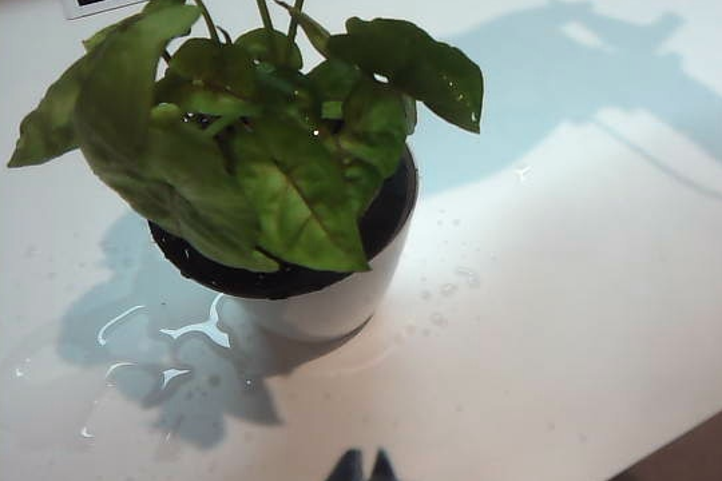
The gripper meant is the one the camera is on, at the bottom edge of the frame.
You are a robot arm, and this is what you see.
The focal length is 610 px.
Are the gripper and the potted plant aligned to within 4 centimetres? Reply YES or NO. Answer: NO
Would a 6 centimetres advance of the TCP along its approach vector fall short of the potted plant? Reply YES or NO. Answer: YES
